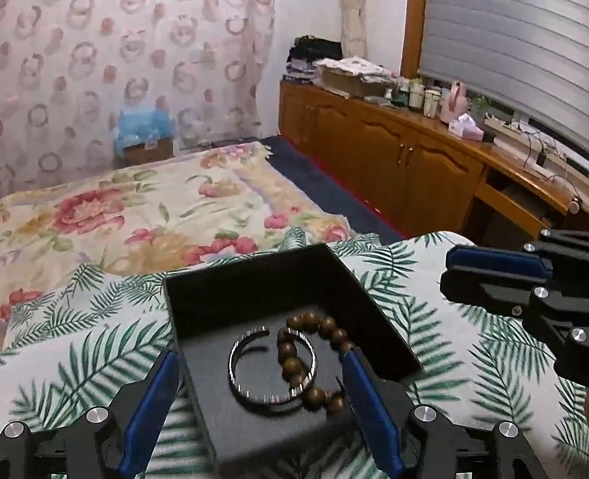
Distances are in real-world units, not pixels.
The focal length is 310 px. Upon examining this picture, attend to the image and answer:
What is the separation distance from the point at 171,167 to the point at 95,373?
1.097 metres

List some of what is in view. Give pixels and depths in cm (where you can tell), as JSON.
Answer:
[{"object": "black open box", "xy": [208, 310], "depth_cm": 21.5}, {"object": "floral-quilted bed", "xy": [143, 214], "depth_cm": 87.1}, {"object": "brown wooden bead bracelet", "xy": [314, 322]}, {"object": "silver open bangle", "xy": [232, 367]}]

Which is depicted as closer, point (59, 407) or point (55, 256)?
point (59, 407)

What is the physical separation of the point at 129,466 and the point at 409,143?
1.525 metres

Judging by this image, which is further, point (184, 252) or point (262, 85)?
point (262, 85)

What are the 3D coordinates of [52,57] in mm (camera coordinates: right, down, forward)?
(-1305, -1108, 1105)

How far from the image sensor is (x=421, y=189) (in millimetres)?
1360

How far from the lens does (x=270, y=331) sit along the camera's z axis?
0.232 metres

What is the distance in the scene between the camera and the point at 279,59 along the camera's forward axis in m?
1.950

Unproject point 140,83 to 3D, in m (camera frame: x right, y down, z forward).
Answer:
(-0.905, -0.993, 1.543)

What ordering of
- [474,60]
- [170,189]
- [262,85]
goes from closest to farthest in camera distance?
1. [170,189]
2. [474,60]
3. [262,85]

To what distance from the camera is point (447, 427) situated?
6.4cm

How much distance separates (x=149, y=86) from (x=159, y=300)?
63.19 inches

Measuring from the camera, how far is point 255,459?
4.80 inches

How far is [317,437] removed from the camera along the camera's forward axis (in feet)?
0.464

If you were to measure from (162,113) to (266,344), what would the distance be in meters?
1.894

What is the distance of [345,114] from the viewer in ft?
5.401

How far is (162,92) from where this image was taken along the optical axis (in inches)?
65.22
